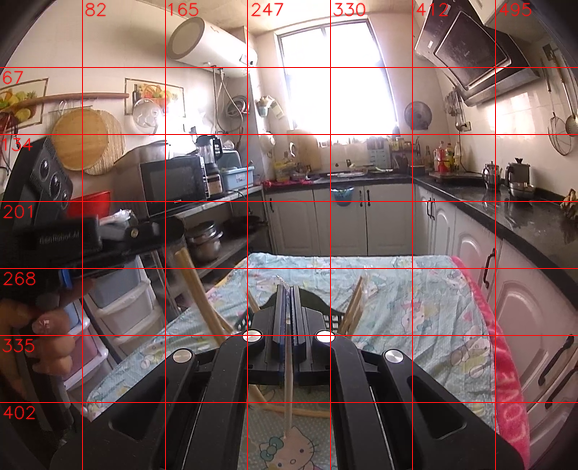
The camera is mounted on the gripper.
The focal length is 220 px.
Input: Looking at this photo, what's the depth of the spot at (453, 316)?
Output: 0.36m
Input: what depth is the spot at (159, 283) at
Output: 1.05m
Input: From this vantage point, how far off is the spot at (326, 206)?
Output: 1.76m
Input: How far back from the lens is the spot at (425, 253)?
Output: 1.30m
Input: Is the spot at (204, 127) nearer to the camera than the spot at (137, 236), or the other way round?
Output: the spot at (137, 236)
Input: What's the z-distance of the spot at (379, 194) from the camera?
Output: 1.58m
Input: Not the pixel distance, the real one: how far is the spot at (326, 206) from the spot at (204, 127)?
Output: 1.26m
